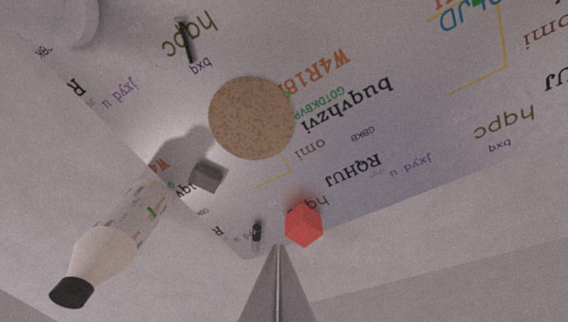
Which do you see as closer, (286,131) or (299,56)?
(299,56)

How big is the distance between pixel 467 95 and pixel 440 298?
1699mm

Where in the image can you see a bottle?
(112, 242)

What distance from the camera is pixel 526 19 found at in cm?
22.7

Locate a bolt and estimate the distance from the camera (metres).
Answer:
(184,37), 0.237 metres

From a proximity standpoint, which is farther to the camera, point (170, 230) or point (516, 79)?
point (170, 230)

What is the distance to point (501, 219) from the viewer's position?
13.92 inches

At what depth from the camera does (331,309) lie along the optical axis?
1564mm

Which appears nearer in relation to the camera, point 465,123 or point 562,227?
point 465,123

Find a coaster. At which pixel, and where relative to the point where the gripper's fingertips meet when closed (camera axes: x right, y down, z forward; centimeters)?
(251,118), offset (-3.5, -9.1, 16.5)

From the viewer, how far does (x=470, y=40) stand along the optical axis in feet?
0.778

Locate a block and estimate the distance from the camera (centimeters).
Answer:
[205, 178], 30.8 centimeters

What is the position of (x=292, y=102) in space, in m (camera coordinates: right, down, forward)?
(0.010, -0.067, 0.273)

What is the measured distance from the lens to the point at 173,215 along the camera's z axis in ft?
1.209

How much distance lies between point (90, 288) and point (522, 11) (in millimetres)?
480

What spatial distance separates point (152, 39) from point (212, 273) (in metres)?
0.380

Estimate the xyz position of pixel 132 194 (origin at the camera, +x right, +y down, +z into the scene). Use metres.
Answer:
(-0.193, 0.042, 0.303)

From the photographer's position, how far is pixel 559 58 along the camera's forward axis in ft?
0.796

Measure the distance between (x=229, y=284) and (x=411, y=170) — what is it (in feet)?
1.226

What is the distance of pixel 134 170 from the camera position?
32.9cm

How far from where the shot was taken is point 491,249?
0.384 metres

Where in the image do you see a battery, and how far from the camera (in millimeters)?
[256, 237], 363 millimeters
